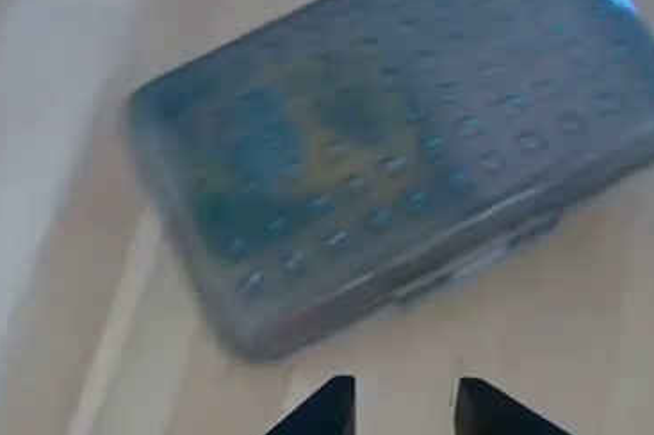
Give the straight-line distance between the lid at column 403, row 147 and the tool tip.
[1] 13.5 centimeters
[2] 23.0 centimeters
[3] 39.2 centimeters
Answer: 1
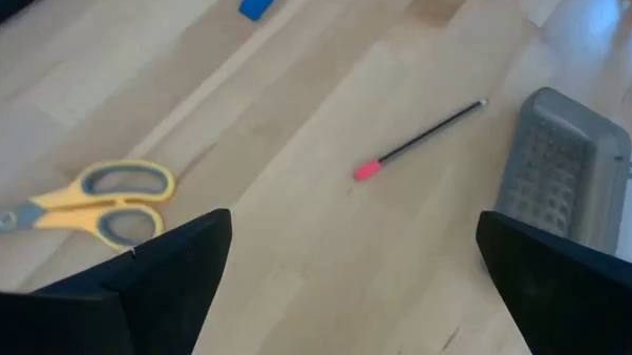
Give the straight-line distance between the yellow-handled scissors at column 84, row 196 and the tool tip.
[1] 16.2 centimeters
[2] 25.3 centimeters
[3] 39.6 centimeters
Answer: 2
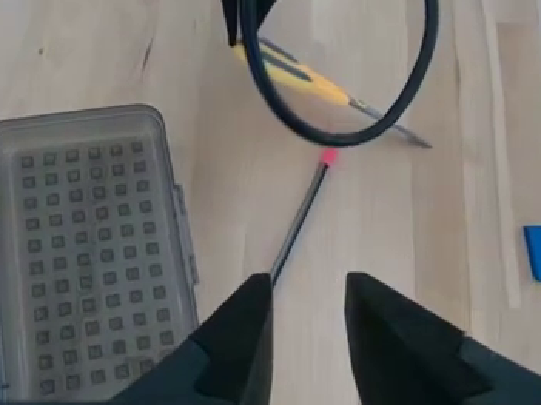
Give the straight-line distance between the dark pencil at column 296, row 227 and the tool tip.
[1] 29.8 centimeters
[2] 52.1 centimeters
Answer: 1
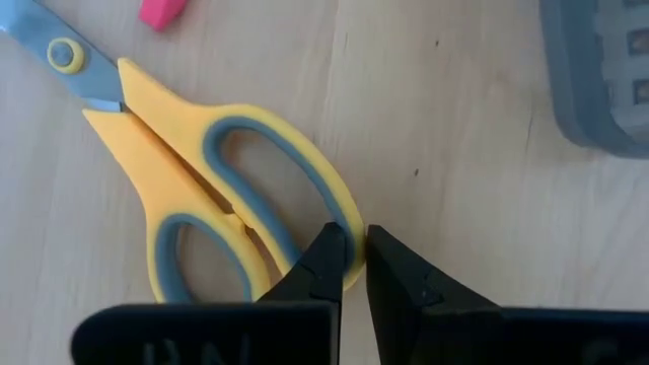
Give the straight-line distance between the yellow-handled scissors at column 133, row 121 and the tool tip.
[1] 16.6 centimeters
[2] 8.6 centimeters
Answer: 2
